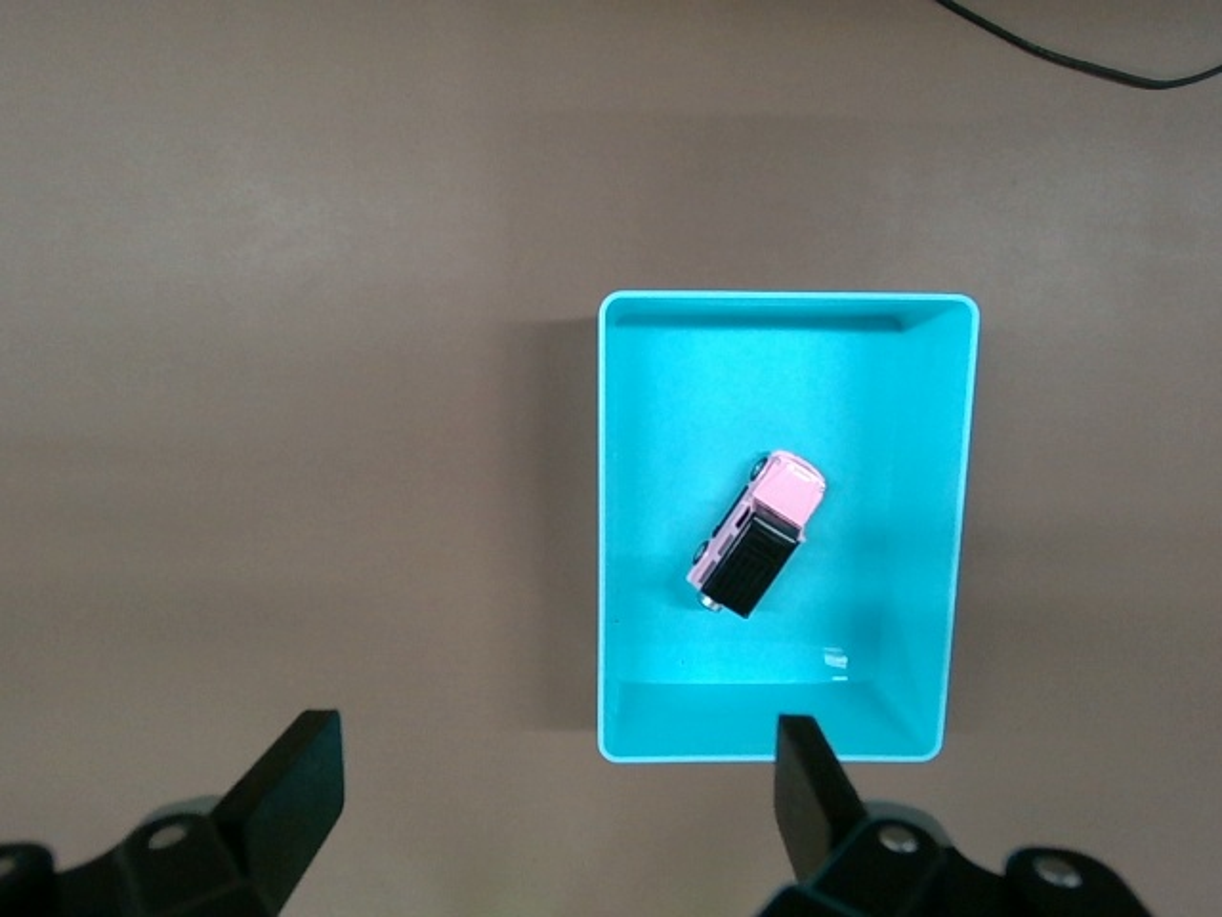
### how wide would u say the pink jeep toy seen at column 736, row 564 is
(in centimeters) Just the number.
5.4

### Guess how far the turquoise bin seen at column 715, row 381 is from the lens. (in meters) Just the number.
0.573

